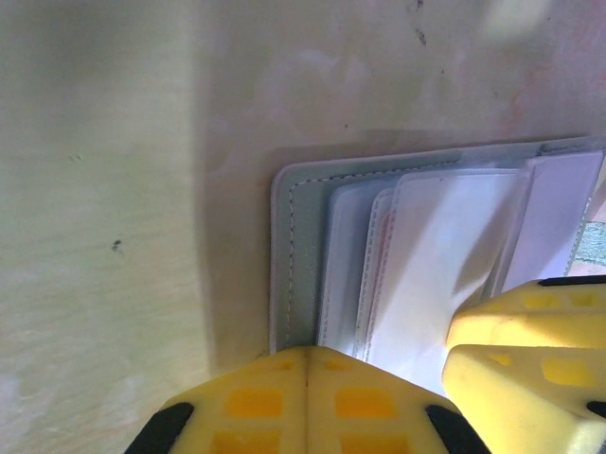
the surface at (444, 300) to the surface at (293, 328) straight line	5.7 centimeters
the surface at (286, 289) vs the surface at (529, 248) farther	The surface at (529, 248)
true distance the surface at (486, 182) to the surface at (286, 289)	7.0 centimeters
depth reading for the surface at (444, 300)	11.9 centimeters
